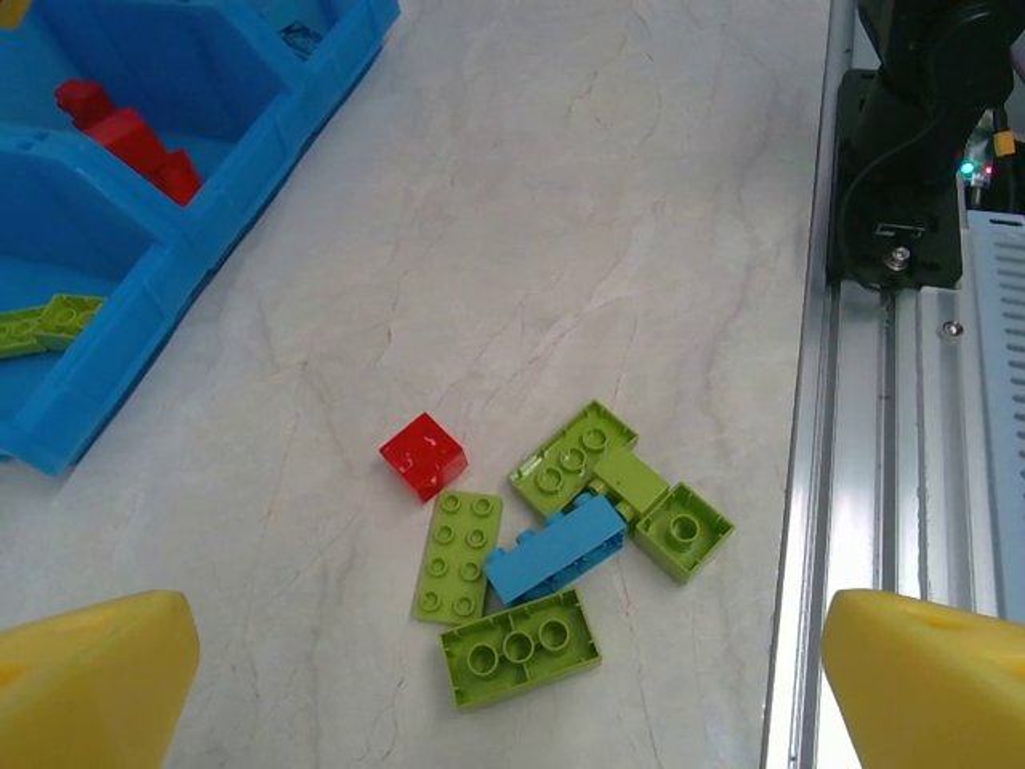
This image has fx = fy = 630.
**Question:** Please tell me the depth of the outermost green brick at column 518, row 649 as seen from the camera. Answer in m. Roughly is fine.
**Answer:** 0.27 m

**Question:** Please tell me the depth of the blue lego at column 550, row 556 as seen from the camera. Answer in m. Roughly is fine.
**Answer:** 0.27 m

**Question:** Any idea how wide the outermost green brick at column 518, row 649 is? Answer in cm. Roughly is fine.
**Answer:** 3 cm

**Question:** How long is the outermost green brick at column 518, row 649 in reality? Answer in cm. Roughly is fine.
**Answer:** 6 cm

